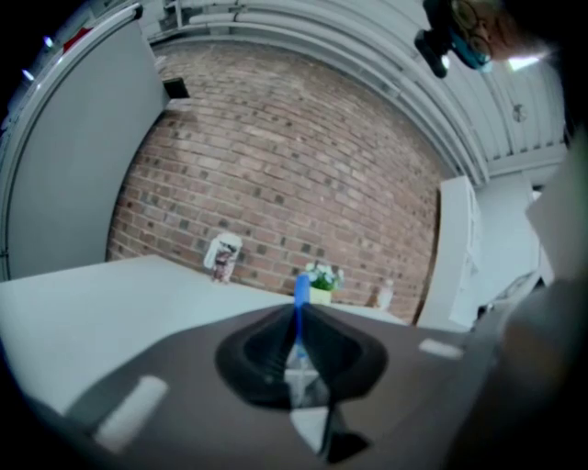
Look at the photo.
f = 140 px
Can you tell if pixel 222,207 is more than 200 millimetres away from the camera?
Yes.
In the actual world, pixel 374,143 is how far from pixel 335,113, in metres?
It comes to 0.316 metres.
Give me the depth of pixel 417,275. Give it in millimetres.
Pixel 417,275 sits about 840 millimetres away.
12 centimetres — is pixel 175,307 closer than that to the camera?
No.
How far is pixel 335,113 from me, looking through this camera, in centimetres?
About 67.4 centimetres.
